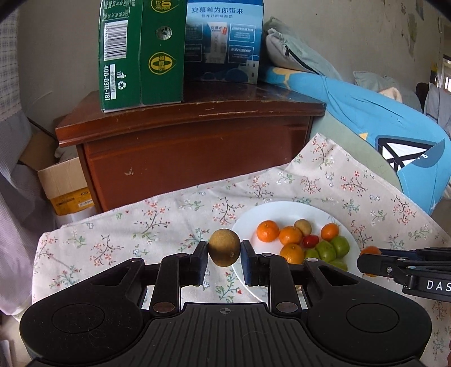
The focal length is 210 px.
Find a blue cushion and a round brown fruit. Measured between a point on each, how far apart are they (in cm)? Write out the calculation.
Blue cushion: at (395, 132), depth ≈ 26.7 cm
Round brown fruit: at (223, 247), depth ≈ 15.0 cm
Gap across the image ≈ 33.0 cm
Depth gap = 26.7 − 15.0 = 11.7 cm
Total distance = √(gap across the image² + depth gap²) = √(33.0² + 11.7²) = 35.0 cm
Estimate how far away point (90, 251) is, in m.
0.26
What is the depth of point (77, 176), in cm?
36.7
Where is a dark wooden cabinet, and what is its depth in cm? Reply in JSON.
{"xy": [191, 147], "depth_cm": 32.8}
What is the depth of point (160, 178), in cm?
33.5
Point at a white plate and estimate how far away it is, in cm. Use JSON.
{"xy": [285, 210], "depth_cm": 34.7}
